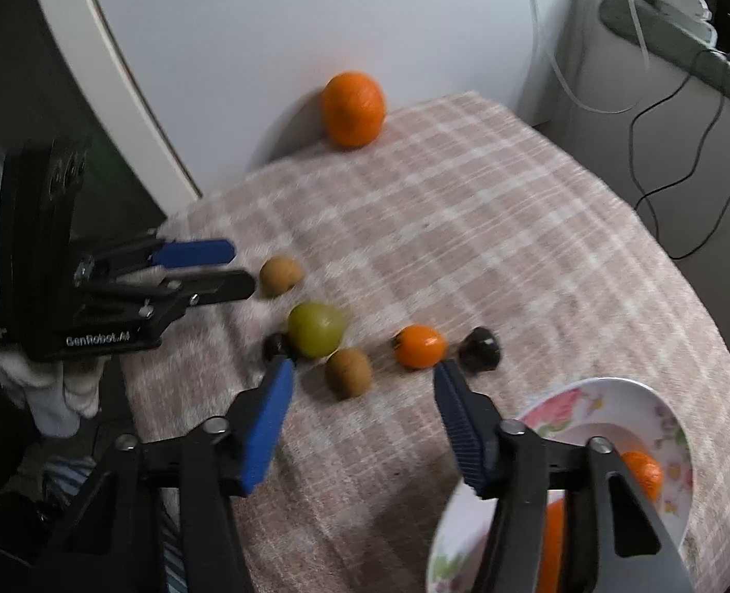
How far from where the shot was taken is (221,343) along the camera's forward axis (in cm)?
19.9

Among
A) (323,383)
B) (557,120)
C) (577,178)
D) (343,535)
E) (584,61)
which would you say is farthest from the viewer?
(557,120)

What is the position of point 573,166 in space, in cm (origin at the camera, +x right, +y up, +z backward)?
(20.8, 12.6, -24.8)

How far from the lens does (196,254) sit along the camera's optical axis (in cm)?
19.6

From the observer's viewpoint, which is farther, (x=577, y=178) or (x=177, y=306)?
(x=577, y=178)

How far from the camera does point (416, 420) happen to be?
0.549 feet

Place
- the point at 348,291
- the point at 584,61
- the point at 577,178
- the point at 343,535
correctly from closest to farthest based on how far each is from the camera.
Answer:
the point at 343,535, the point at 348,291, the point at 577,178, the point at 584,61

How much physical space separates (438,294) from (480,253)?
0.152ft

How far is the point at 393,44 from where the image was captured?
0.257 meters

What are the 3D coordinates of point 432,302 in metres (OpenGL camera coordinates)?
(0.043, -0.004, -0.202)

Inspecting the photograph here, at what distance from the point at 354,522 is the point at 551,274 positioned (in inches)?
8.06

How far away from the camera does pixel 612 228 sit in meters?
0.211

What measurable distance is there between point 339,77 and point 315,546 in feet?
1.163

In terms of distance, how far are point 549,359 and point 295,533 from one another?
18.4cm

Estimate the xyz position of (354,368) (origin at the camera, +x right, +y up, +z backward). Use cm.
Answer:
(-0.5, -3.8, -16.6)

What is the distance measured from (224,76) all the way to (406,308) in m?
0.251

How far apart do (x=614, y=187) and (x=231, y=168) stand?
0.597 m

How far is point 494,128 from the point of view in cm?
28.1

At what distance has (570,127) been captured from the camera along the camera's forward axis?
0.445 metres

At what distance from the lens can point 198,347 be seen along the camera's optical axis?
7.88 inches

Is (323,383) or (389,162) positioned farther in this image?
(389,162)

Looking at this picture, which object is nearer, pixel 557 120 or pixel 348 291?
pixel 348 291

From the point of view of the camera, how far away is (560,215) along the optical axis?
223 millimetres
